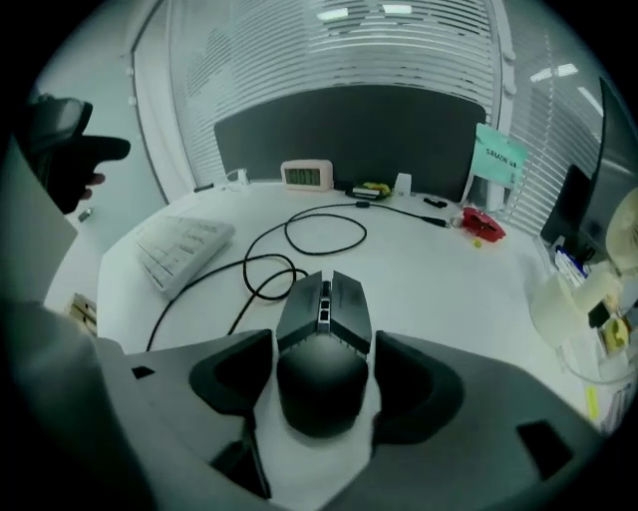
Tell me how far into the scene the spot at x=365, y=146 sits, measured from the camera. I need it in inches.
Around 12.2 inches

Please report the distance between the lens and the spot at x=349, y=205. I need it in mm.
Around 303 millimeters

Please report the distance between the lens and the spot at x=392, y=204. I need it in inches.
Around 11.9 inches

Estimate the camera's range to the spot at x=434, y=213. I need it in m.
Around 0.271 meters

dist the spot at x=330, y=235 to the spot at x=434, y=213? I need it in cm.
Around 23.9 centimeters

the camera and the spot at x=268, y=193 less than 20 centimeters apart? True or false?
False

